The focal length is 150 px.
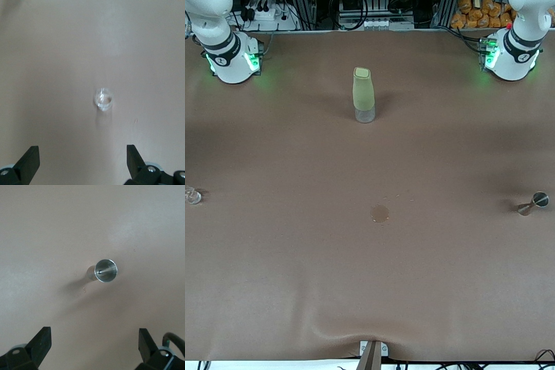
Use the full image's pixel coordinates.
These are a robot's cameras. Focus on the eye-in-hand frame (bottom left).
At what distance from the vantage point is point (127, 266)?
440 millimetres

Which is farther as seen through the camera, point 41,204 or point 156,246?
point 156,246

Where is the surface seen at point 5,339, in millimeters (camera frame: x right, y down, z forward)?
(-208, 149, 371)

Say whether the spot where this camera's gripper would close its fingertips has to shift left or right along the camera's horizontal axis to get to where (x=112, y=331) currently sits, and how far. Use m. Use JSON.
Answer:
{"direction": "right", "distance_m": 0.056}

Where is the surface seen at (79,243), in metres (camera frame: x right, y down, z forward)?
(-0.035, -0.094, 0.411)

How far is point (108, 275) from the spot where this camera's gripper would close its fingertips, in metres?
0.166

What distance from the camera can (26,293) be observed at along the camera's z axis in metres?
0.382

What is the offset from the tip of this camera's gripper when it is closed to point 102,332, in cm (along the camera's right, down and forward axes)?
(2.4, 9.1, 25.6)

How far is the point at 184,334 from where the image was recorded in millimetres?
479

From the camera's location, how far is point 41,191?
39.3cm

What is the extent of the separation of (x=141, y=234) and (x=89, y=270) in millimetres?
201

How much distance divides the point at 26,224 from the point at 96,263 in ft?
0.656

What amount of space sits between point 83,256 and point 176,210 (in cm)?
35.4

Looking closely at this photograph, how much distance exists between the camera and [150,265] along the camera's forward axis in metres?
0.456

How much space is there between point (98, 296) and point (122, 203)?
0.284 meters

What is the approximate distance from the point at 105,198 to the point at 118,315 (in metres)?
0.343

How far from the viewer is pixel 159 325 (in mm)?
459

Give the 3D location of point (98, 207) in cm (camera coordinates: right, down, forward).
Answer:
(1.8, -19.8, 42.3)

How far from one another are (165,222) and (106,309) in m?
0.338

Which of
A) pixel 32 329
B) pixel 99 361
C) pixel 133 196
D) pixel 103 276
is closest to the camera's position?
pixel 103 276

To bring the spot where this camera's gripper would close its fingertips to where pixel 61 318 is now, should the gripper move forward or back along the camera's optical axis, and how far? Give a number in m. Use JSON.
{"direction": "forward", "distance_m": 0.234}

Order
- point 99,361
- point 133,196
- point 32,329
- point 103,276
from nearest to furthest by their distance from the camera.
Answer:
point 103,276
point 32,329
point 99,361
point 133,196

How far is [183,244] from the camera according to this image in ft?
1.585

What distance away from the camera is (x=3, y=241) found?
1.228ft

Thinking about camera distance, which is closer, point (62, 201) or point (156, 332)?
point (62, 201)

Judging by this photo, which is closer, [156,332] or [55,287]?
[55,287]

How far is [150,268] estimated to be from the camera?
45.5 cm
